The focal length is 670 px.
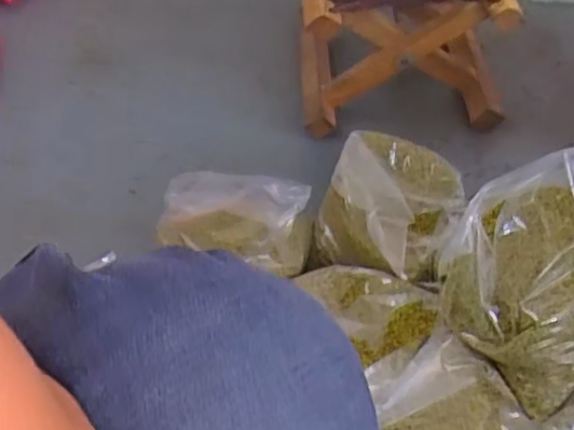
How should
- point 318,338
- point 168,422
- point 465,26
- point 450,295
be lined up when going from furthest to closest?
point 465,26
point 450,295
point 318,338
point 168,422

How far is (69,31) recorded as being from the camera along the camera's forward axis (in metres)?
1.026

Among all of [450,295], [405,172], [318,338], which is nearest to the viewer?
[318,338]

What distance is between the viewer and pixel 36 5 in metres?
1.070

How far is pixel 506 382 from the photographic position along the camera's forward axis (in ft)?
1.857

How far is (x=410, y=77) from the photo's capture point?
0.892 meters

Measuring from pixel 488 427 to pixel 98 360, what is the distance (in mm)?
410

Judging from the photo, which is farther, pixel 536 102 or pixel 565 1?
pixel 565 1

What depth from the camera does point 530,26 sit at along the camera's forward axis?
0.956m

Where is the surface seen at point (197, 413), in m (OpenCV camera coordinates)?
(-0.027, 0.060, 0.204)

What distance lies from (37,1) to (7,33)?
72 millimetres

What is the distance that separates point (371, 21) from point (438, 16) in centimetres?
8.0

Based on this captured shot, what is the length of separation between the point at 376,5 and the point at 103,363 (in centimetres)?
68.0

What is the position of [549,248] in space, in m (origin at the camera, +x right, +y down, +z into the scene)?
(0.214, 0.027, 0.545)

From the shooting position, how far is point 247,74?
93.0 cm

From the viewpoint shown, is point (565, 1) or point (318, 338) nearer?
point (318, 338)

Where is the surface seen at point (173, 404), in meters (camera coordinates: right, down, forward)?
(-0.035, 0.058, 0.206)

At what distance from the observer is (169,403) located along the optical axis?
0.206 metres

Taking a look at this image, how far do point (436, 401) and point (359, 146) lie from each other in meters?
0.287

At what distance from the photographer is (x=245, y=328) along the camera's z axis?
219 mm

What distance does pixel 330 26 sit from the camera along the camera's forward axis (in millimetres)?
765

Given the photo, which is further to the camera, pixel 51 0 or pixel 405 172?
pixel 51 0
